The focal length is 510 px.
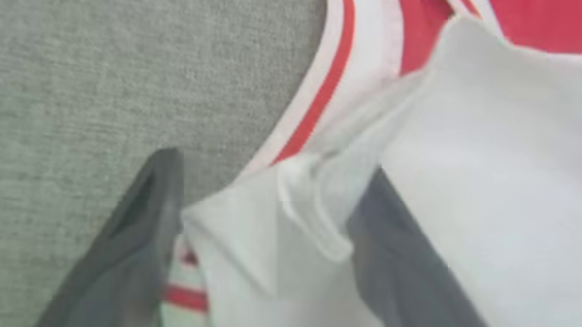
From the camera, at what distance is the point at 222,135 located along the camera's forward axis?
12.4 centimetres

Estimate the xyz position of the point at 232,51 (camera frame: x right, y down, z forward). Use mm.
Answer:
(-16, -31, 134)

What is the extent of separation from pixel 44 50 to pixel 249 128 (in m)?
0.052

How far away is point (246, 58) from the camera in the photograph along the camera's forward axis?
13.4 cm

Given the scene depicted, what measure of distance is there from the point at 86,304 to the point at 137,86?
0.065 metres

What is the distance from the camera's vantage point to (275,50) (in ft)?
0.452

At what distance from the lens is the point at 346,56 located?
136mm

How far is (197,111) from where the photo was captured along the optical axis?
0.124 m

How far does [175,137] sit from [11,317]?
5.0 cm

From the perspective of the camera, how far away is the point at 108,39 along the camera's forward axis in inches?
4.88

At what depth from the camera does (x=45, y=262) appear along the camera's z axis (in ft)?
0.337

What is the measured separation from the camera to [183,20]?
133 mm

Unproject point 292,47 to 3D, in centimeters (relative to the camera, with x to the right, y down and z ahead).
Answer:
(0.0, -3.3, 14.0)

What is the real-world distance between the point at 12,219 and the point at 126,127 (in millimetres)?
31

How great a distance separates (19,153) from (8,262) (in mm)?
23

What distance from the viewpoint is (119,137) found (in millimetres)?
116

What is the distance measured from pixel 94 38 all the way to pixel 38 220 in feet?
0.153

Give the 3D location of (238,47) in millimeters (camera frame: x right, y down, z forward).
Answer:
(-14, -32, 134)
